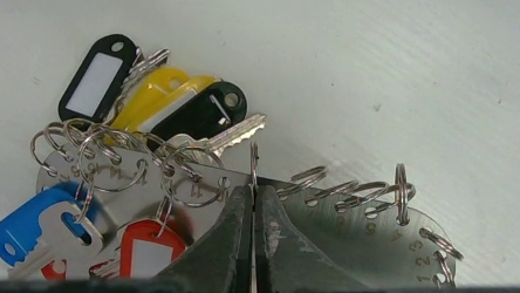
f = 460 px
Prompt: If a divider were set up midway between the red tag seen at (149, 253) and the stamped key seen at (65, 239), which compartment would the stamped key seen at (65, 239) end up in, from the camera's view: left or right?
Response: left

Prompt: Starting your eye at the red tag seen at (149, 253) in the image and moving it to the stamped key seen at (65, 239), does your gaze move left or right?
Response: left

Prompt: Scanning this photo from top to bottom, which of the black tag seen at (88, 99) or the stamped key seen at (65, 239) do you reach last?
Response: the stamped key

